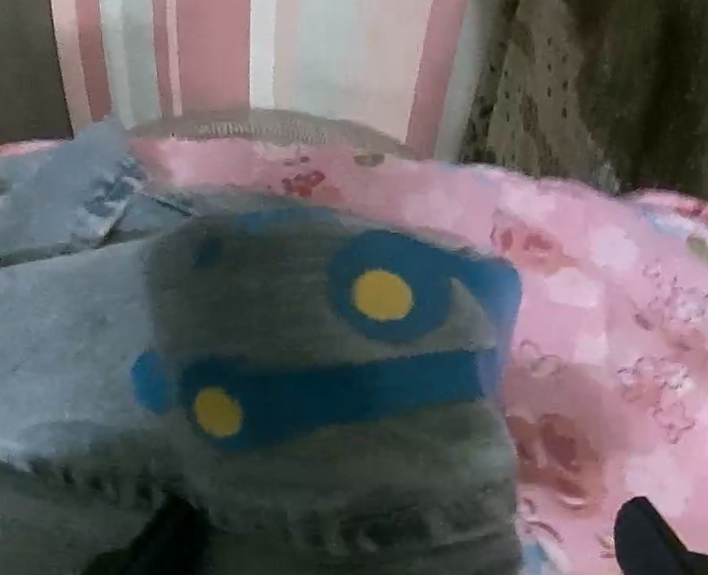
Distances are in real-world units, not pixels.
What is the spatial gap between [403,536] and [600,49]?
307 millimetres

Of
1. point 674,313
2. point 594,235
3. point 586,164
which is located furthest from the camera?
point 586,164

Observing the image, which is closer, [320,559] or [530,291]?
[320,559]

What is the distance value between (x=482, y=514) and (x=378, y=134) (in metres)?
0.700

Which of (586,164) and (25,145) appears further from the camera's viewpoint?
(586,164)

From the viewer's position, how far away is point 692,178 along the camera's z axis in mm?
239

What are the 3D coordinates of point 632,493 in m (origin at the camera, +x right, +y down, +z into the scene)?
(0.084, 0.061, 0.126)

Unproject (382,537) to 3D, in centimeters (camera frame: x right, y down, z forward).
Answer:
(0.5, 4.5, 8.3)

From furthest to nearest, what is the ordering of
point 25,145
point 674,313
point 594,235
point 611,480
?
point 25,145 → point 594,235 → point 674,313 → point 611,480

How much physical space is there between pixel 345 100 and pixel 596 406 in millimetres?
657

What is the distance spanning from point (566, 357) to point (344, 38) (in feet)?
2.032

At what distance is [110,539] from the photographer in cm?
9.4

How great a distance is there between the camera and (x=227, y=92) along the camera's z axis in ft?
2.356

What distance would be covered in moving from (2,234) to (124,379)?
103 millimetres

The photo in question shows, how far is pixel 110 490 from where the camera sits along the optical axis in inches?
3.90

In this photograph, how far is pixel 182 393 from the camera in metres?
0.091

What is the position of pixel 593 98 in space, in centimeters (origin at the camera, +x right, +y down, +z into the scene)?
(14.6, -12.4, 27.7)

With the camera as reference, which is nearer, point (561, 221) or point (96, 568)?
point (96, 568)

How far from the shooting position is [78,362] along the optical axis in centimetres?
10.7

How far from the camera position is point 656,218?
0.230m

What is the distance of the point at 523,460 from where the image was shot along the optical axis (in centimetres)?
13.1

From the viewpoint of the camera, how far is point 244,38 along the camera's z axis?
0.653 meters
